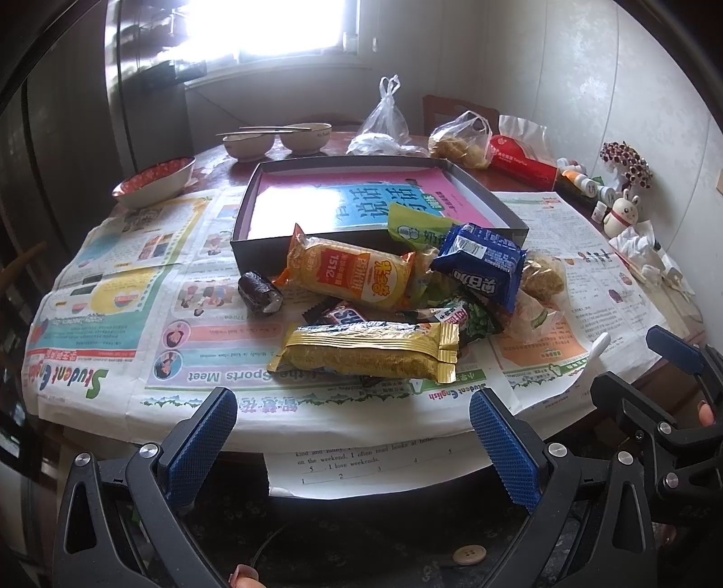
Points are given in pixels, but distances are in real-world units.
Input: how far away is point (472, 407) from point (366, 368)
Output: approx. 6.3cm
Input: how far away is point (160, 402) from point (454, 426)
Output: approx. 19.3cm
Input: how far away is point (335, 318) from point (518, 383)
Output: approx. 14.1cm
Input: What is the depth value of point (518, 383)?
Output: approx. 17.3cm
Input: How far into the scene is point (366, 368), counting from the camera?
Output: approx. 15.1cm
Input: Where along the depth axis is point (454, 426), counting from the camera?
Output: approx. 15.1cm
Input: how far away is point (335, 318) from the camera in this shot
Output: approx. 18.9cm
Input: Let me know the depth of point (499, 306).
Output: approx. 19.8cm
